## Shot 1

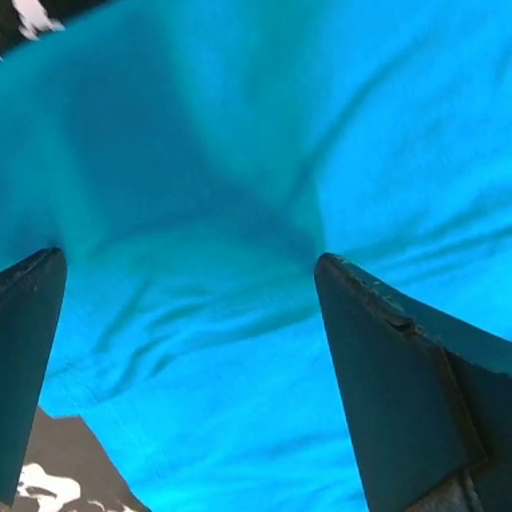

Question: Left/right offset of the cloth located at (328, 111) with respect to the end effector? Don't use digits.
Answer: right: four centimetres

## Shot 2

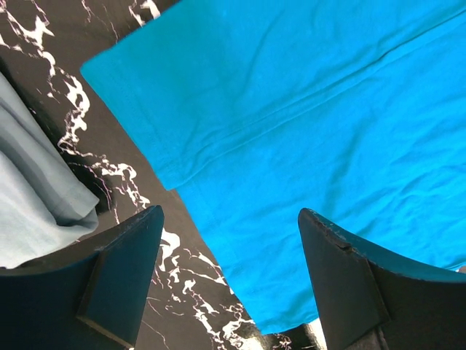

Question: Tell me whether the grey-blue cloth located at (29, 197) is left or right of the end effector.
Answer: left

